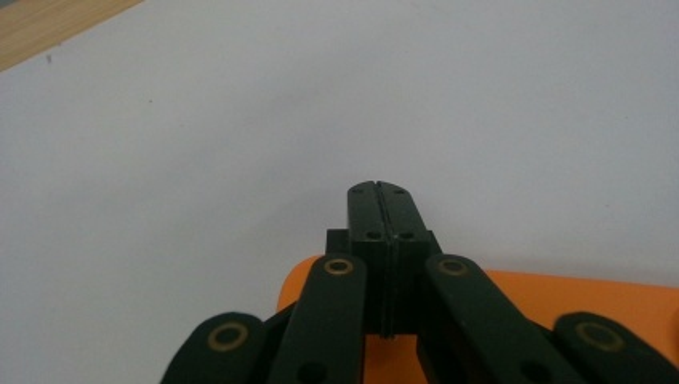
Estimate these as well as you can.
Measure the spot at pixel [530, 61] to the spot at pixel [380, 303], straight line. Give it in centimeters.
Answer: About 12.6 centimeters.
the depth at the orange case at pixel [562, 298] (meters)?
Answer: About 0.090 meters.
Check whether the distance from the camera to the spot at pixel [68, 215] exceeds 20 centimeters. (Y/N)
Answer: N.
